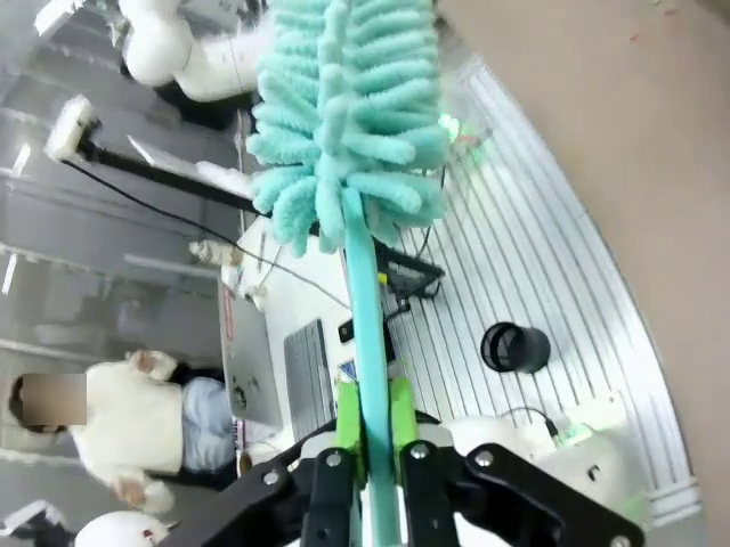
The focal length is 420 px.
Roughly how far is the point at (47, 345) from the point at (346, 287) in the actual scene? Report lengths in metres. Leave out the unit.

2.226

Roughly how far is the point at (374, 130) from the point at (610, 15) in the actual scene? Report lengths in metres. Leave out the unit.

0.663

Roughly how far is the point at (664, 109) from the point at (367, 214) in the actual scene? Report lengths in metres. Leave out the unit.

0.524

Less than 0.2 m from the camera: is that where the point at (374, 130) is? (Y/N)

Y

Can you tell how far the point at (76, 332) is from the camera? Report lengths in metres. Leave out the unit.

2.186

